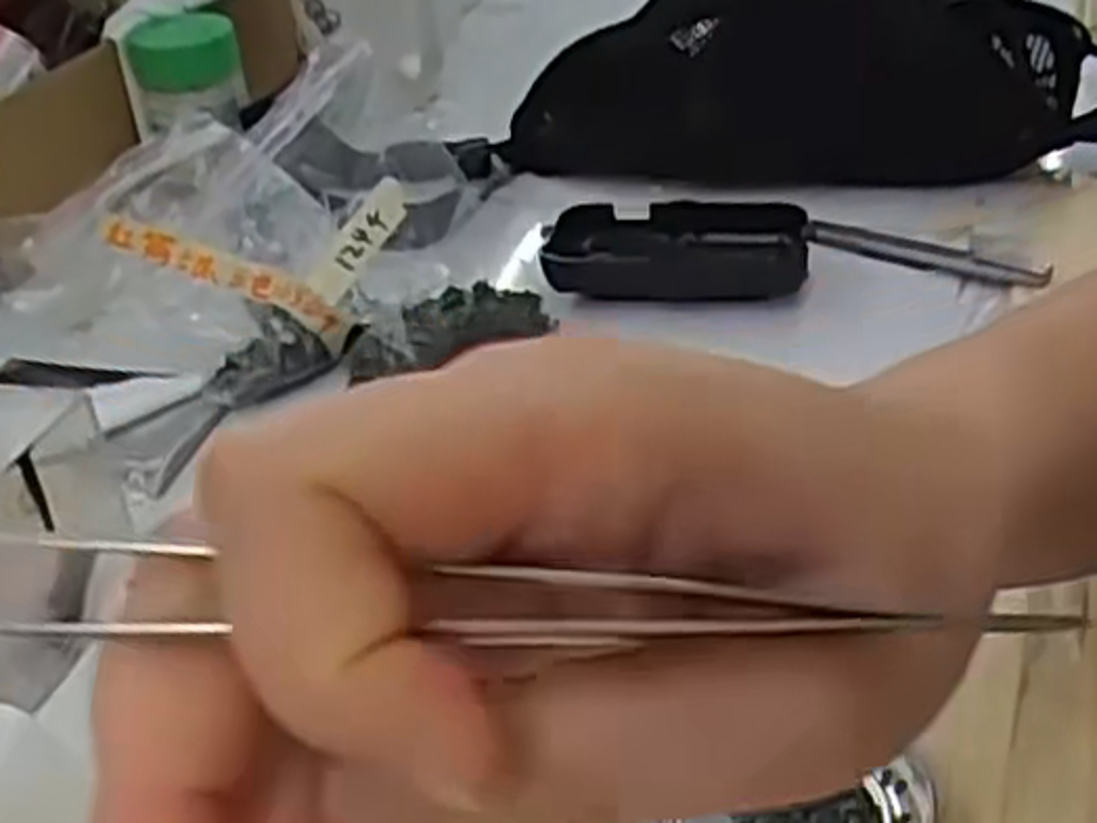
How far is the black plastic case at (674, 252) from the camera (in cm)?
57.7
